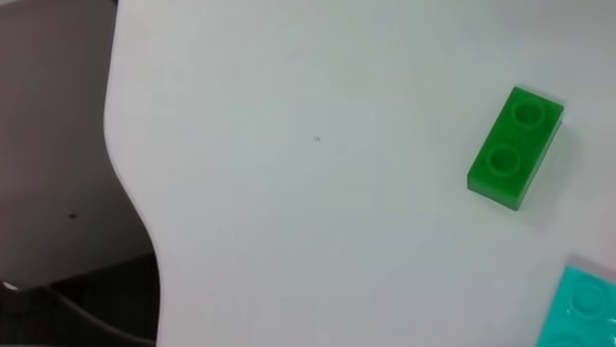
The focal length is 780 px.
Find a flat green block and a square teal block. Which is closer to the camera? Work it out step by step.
Flat green block: pixel (516, 146), depth ~ 21.6 cm
Square teal block: pixel (607, 342), depth ~ 19.3 cm
Comparison: 19.3 < 21.6
Answer: square teal block
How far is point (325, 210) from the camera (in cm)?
22.5
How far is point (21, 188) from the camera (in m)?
0.759
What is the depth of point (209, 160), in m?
0.236
